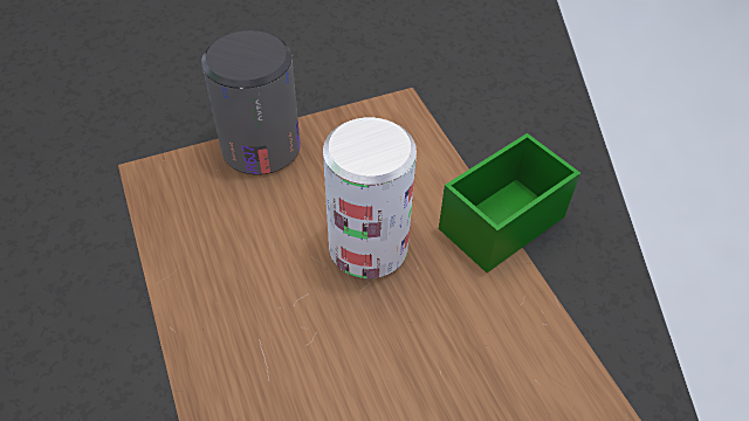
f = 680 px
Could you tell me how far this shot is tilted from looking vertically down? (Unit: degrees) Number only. 40
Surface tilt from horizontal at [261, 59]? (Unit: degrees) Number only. 0
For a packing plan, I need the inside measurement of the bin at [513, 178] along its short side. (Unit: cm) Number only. 5.2
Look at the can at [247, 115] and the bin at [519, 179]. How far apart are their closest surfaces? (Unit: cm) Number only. 15.1
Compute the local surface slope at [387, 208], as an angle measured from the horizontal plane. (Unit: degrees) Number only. 90
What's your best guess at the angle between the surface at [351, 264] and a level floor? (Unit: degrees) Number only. 90
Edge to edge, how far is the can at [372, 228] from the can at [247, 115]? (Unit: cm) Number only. 8.5
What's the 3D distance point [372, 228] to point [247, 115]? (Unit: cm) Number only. 15.3
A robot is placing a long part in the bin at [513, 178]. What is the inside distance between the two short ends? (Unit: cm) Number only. 8.9
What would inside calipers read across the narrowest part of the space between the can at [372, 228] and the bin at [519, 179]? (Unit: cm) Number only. 3.1
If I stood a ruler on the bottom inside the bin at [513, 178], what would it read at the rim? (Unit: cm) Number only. 5.3
